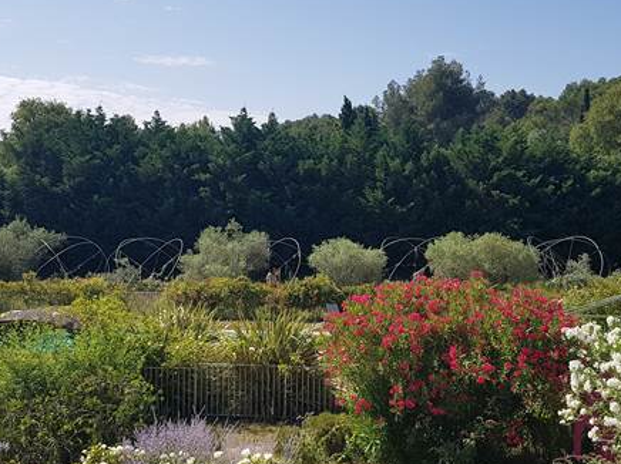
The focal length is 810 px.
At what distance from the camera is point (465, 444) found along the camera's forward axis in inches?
252

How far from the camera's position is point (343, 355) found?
6.89 meters

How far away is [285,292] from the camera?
52.0 feet

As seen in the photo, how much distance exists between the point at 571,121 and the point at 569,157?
24.5 metres

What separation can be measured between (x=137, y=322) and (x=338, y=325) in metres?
3.27

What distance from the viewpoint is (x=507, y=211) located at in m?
24.7

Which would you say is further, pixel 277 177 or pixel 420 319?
pixel 277 177

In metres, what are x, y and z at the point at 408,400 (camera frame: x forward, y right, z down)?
(6.38, 0.77, 1.33)

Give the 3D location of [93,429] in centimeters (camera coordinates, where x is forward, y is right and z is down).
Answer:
(644, -171, 156)

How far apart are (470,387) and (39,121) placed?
24926mm

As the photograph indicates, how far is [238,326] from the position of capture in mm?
9273

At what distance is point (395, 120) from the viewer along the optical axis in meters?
52.8

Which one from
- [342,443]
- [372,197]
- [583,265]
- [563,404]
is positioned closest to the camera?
[563,404]

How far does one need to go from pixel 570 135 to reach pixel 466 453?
117 ft

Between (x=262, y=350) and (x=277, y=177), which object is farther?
(x=277, y=177)

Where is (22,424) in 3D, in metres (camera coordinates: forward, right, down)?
(6.10, -2.15, 1.44)

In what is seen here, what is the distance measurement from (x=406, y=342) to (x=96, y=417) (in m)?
2.57

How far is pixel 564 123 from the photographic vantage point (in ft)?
161

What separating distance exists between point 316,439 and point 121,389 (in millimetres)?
1845

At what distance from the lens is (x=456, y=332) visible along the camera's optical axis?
663 centimetres

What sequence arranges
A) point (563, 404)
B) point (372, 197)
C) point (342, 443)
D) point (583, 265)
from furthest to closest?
point (372, 197) > point (583, 265) > point (342, 443) > point (563, 404)

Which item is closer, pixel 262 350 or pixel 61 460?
pixel 61 460

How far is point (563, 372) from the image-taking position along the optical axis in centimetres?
621
